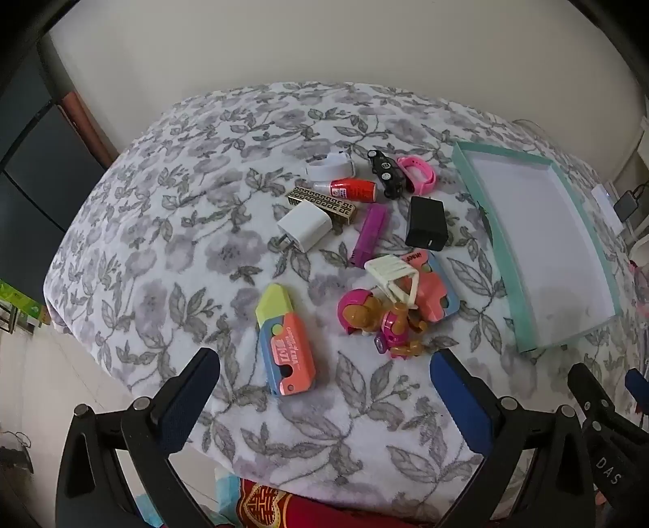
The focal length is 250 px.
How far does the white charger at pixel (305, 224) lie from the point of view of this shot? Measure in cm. ~24.5 centimeters.
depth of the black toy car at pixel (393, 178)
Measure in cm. ~25.4 centimeters.
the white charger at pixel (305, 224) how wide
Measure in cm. ~4.4 centimeters.
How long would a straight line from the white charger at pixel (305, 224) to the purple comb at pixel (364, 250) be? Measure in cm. ~6.4 centimeters.
